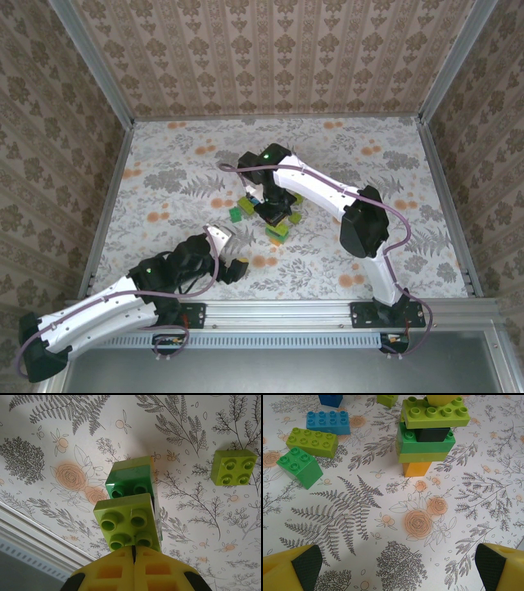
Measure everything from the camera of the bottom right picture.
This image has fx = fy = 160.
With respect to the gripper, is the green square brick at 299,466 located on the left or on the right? Left
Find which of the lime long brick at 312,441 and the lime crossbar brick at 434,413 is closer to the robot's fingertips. The lime crossbar brick
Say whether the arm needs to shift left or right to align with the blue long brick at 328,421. Left
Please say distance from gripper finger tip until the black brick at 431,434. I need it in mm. 126 mm
